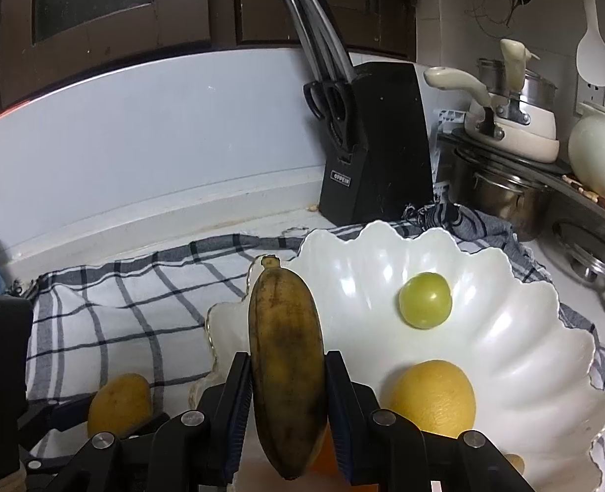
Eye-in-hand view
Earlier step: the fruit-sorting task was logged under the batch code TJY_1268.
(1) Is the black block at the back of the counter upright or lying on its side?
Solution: The black block is standing upright.
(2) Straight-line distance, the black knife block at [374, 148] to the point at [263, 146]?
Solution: 6.3 in
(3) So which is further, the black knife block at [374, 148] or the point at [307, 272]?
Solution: the black knife block at [374, 148]
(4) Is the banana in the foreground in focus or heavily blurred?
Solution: The banana is reasonably in focus, with its brown markings clearly visible.
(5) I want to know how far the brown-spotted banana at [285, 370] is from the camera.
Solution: 3.8 in
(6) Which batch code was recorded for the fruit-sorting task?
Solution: The recorded batch code was TJY_1268.
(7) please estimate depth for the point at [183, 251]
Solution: 14.1 in
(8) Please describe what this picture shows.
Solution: A black gripper holds a browned banana over a white scalloped bowl containing fruit, on a counter with a checked cloth, a knife block and cookware in the background.
